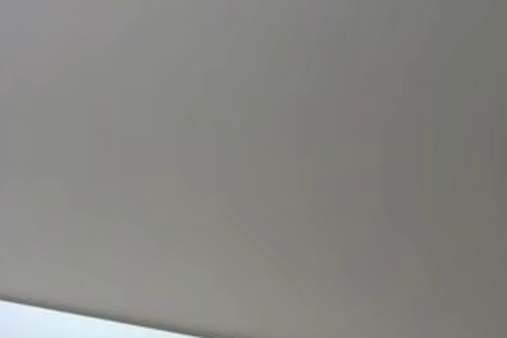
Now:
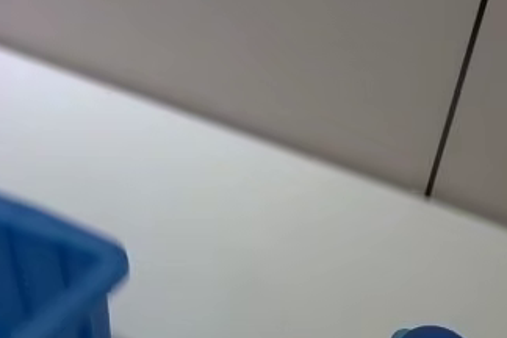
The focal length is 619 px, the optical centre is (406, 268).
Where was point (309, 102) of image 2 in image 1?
[418, 337]
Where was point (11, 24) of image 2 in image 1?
[191, 316]
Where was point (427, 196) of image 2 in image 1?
out of view
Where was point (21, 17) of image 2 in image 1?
[198, 310]
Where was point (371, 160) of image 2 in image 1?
out of view
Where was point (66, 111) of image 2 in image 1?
out of view
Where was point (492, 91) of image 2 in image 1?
out of view
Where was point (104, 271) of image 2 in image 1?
out of view
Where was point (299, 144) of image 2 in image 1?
out of view
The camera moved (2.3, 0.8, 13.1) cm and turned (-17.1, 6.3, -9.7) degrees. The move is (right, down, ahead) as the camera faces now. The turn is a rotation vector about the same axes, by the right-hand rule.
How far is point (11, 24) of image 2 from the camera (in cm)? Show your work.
Match in image 1: (191, 316)
Lens distortion: too large to triangulate
Estimated depth ~ 49.2 cm
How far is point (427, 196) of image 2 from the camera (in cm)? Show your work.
Match in image 1: out of view, so can't triangulate
Estimated depth ~ 47.5 cm
